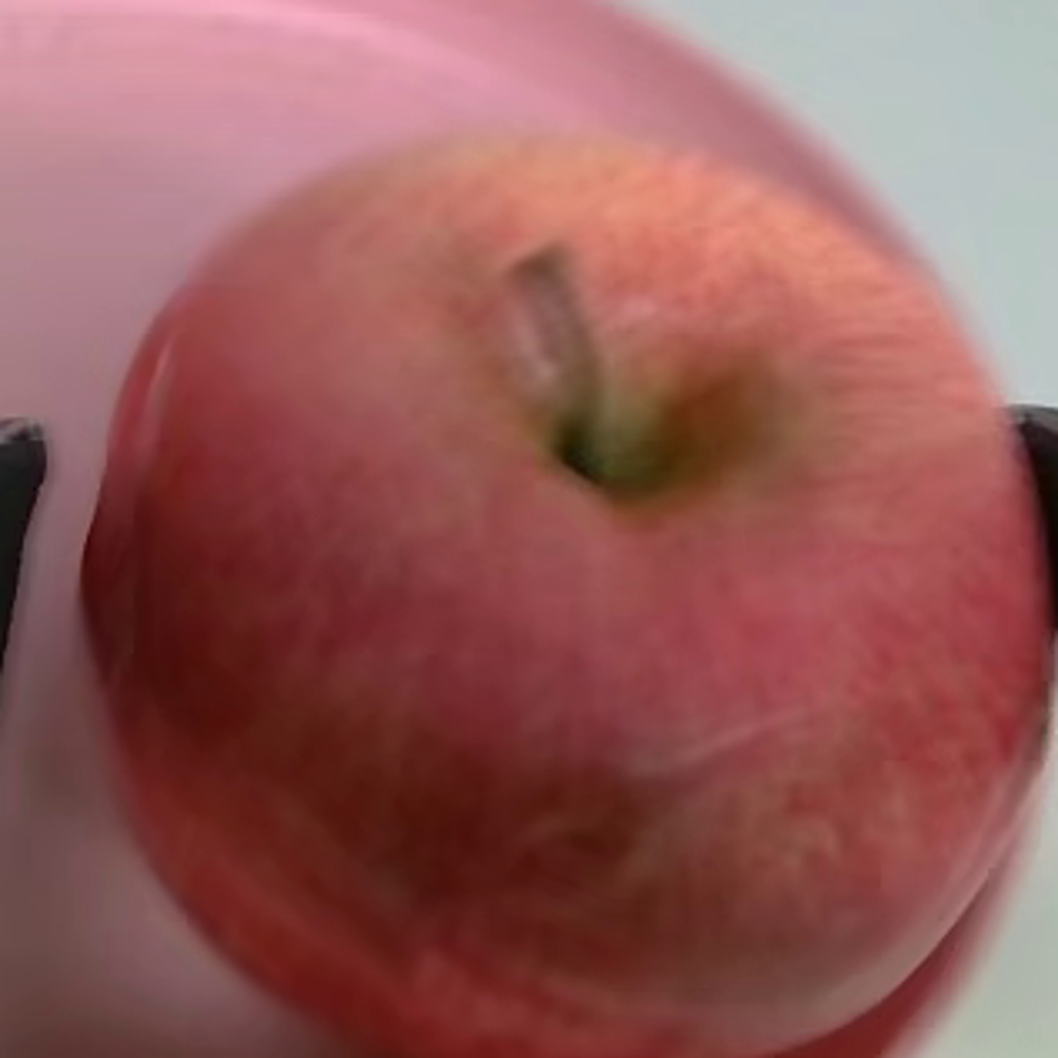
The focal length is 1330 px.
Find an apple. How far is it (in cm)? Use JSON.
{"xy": [569, 619], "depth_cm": 7.5}
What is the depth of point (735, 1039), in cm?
7.5
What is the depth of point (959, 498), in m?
0.086
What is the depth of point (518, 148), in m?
0.105
